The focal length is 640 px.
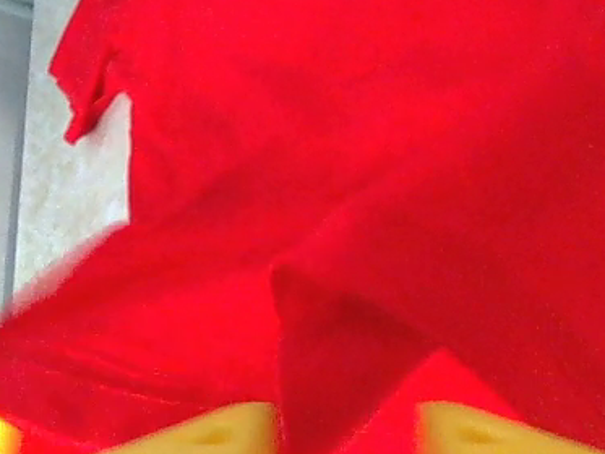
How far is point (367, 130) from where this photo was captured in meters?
0.288

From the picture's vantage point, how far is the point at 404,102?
272mm

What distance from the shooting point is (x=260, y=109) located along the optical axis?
1.148ft

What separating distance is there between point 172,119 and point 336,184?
0.561 ft

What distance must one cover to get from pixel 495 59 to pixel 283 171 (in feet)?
0.411

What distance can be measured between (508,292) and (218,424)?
11.4 cm

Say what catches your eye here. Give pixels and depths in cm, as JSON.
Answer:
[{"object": "shirt", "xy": [471, 39], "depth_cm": 25.0}]

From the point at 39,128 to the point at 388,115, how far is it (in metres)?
0.553

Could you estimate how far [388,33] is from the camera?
28.4 cm

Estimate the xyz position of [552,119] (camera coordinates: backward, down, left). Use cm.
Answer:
(-19.2, -3.4, -7.8)

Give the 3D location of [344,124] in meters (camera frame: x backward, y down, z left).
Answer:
(-0.300, -0.049, -0.020)

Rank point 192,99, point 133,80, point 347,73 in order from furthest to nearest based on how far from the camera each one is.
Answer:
point 133,80, point 192,99, point 347,73

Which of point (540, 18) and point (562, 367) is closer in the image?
point (562, 367)

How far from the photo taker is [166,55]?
0.436m

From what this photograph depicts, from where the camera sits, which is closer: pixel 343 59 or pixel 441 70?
pixel 441 70

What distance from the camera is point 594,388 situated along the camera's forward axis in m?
0.165

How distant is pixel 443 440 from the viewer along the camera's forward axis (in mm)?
78

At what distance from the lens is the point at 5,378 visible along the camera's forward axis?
20.7 centimetres
